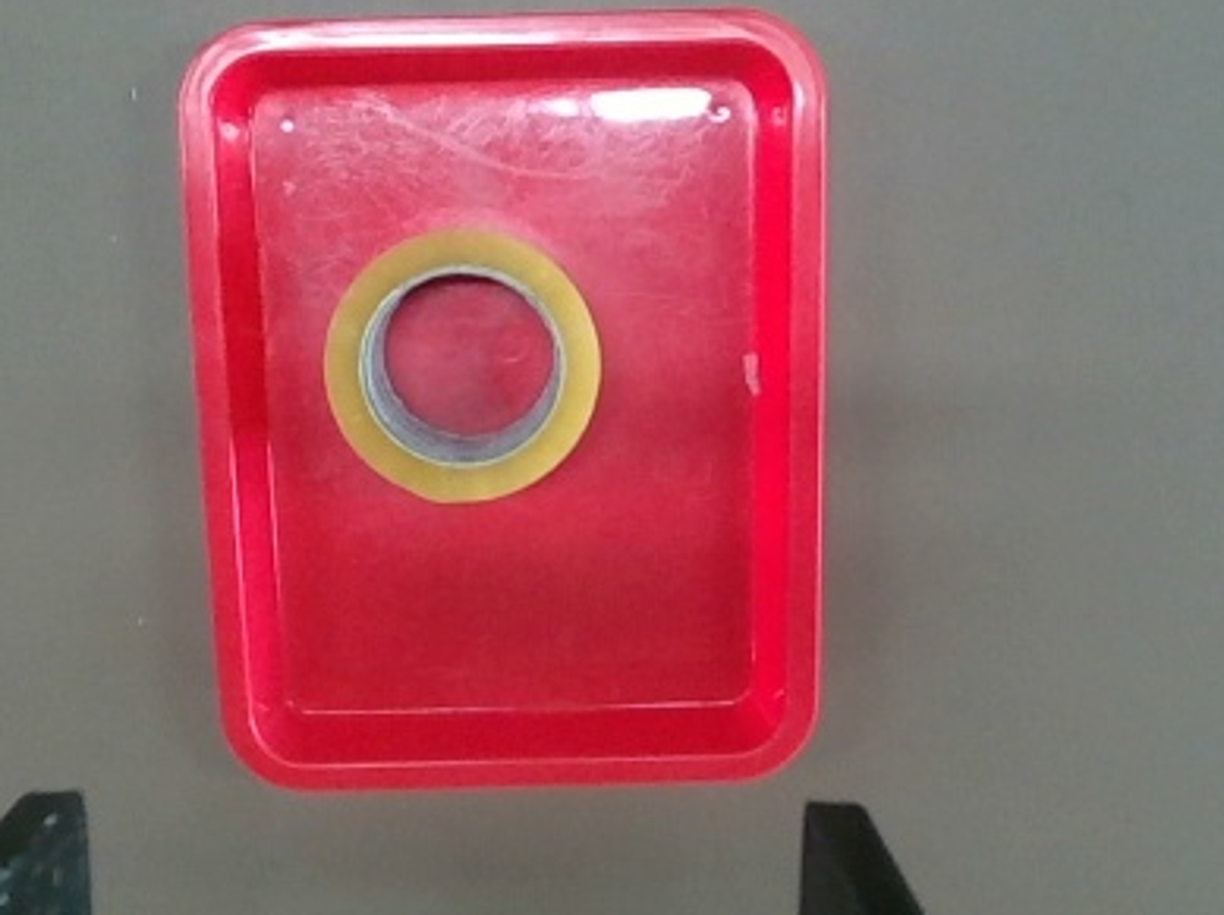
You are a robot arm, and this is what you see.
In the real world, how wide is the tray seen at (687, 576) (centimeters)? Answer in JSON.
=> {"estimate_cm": 26.8}
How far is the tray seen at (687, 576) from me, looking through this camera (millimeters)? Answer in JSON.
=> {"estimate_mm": 557}
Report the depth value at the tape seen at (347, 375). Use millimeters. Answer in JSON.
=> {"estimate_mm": 495}
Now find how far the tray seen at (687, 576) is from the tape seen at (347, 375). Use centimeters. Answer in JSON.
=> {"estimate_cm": 18.3}
